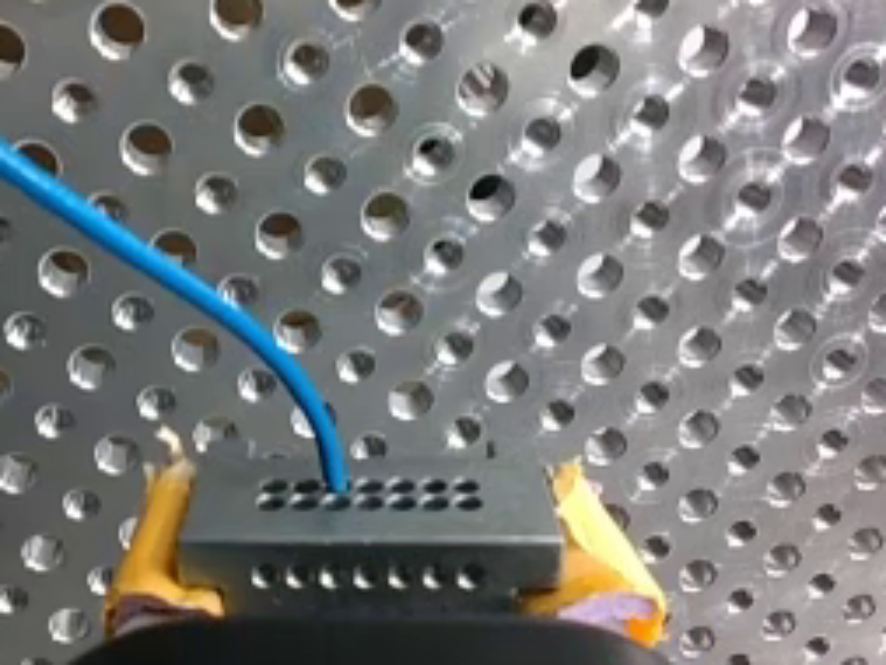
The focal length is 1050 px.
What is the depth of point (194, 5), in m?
0.176
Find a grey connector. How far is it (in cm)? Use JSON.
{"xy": [372, 568], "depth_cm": 11.6}
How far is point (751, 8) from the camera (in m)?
0.187
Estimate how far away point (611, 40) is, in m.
0.186
